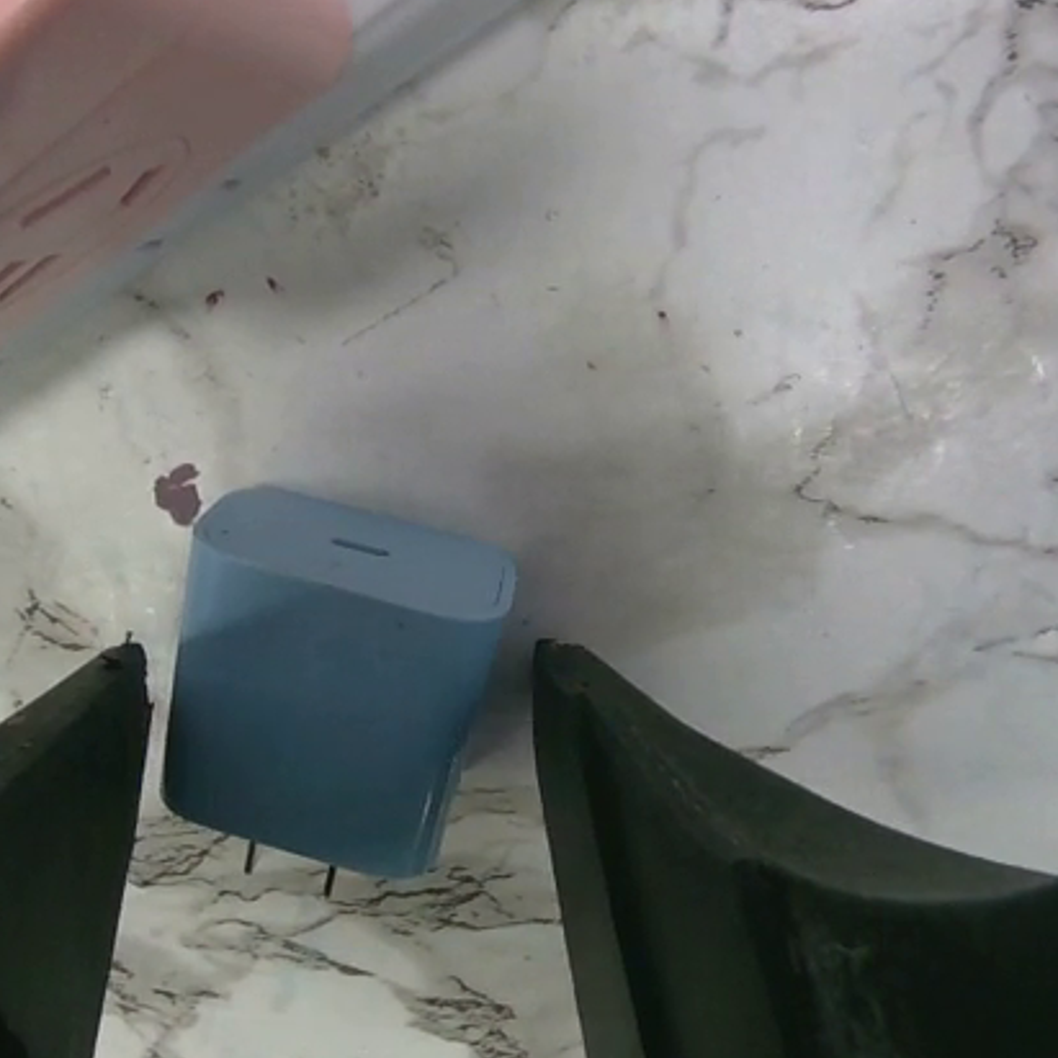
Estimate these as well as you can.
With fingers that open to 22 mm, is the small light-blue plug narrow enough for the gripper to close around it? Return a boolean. False
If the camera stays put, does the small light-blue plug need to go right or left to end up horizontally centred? right
